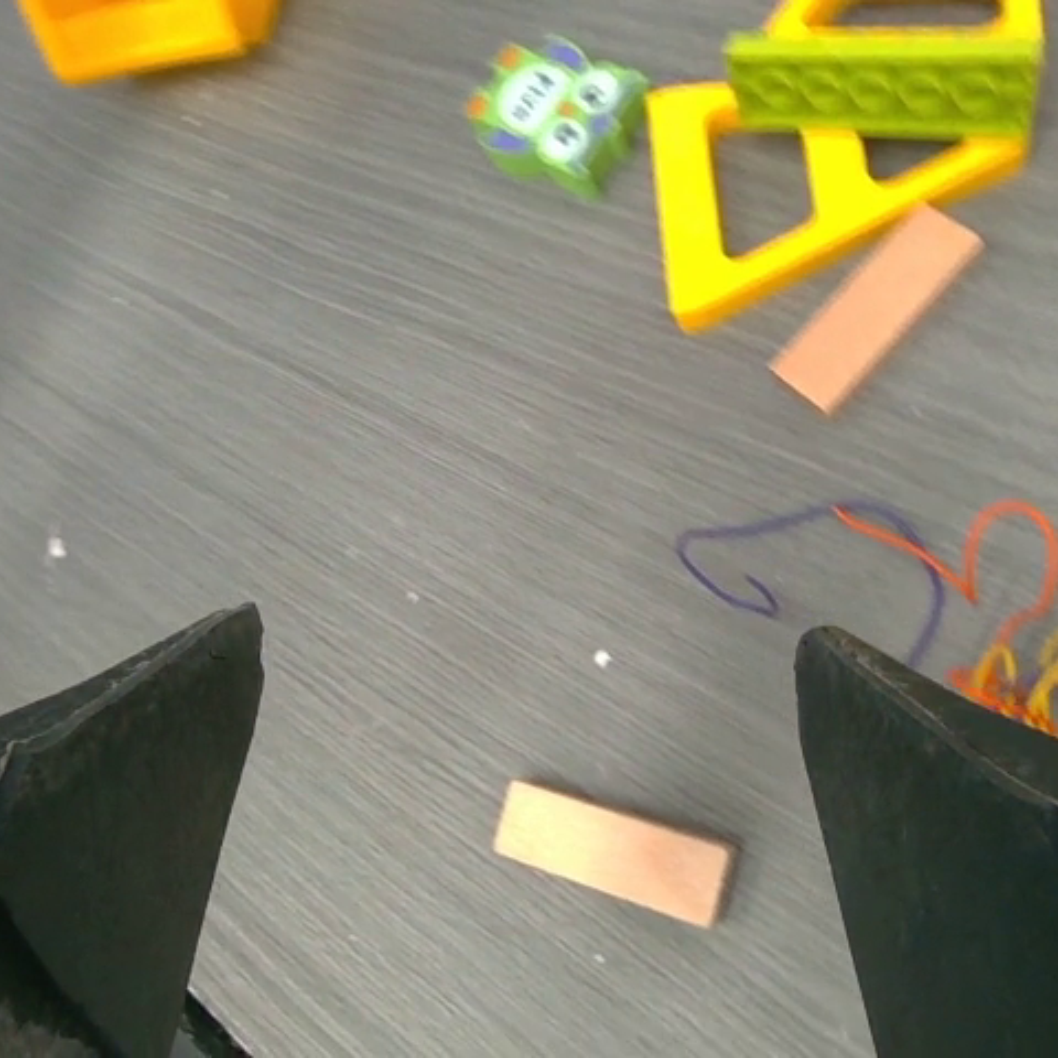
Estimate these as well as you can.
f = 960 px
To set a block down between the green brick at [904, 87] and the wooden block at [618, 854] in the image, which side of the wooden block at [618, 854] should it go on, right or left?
right

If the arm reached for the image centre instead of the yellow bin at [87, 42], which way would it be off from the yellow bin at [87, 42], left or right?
right

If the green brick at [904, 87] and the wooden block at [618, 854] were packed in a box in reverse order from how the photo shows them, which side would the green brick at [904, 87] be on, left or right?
left

